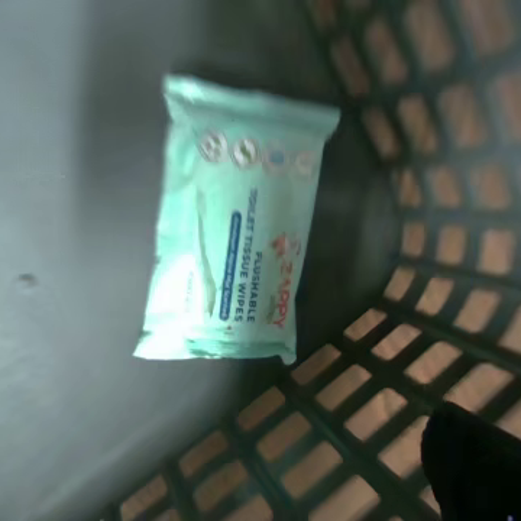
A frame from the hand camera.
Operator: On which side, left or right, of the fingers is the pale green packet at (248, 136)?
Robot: right
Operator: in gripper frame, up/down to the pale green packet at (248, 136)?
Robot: up: 30 mm
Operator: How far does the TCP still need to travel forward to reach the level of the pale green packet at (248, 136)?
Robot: approximately 141 mm
